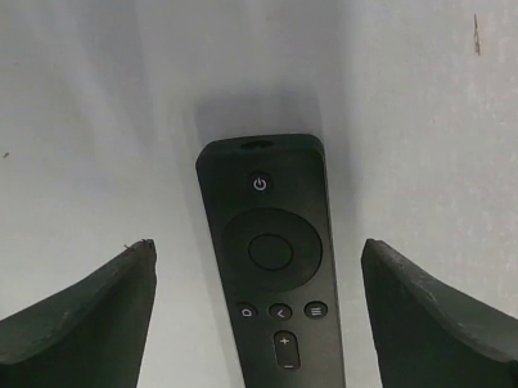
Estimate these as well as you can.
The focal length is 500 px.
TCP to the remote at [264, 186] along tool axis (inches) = 0.5
